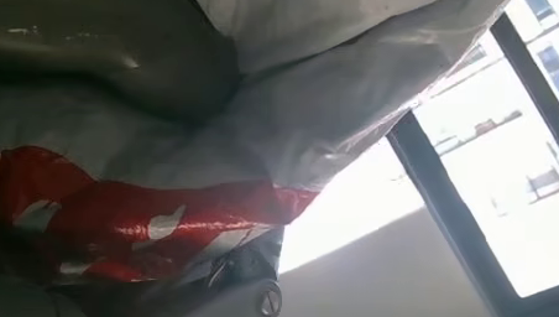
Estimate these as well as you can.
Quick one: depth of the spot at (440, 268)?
88.4 in

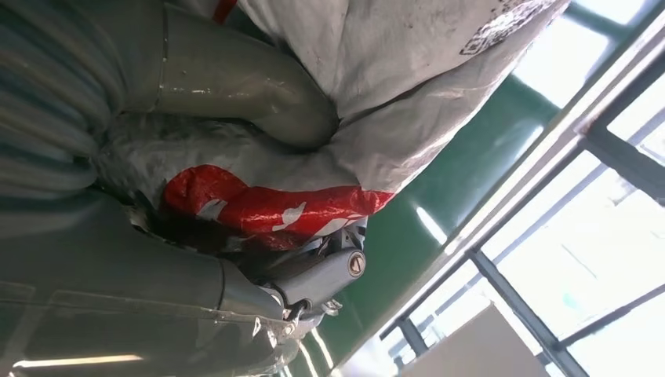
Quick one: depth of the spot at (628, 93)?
71.8 in

